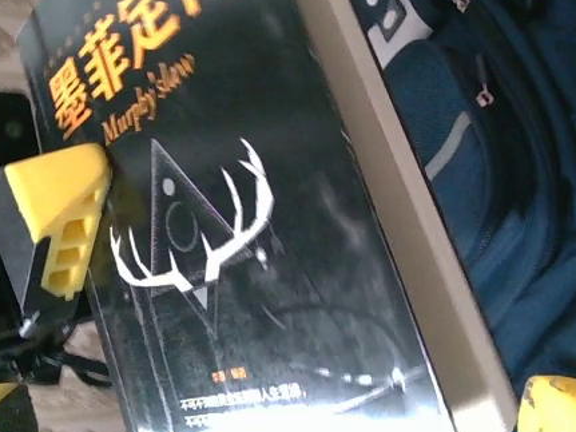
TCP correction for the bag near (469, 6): right: 0.12 m, then up: 0.05 m
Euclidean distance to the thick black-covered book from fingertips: 0.06 m
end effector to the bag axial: 0.27 m
